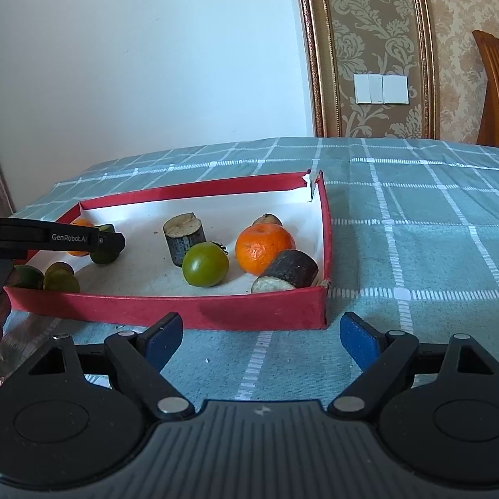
narrower than 20 millimeters, the green tomato? True or false?
False
What distance separates the green checked cloth from the camera? No need to be exact.
It's roughly 240 millimeters from the lens.
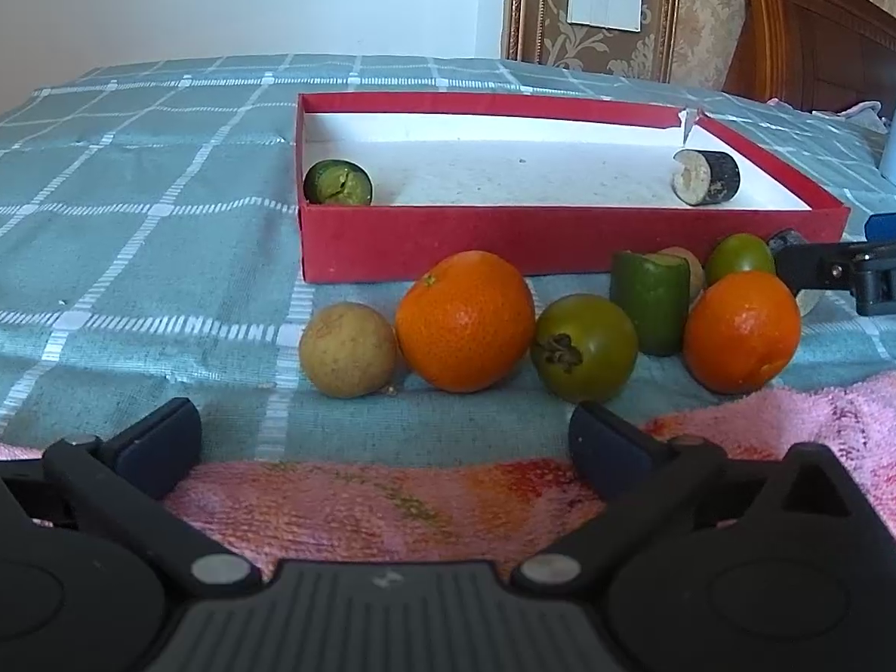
What distance separates the checked cloth from the camera? No need to be exact.
It's roughly 246 millimeters from the lens.
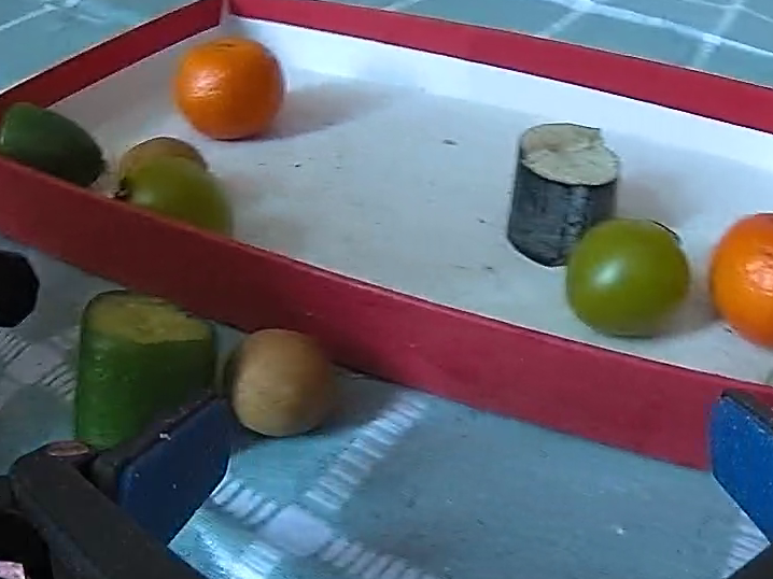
What distance separates the brown round fruit from the camera? No need to be exact.
It's roughly 176 millimeters from the lens.
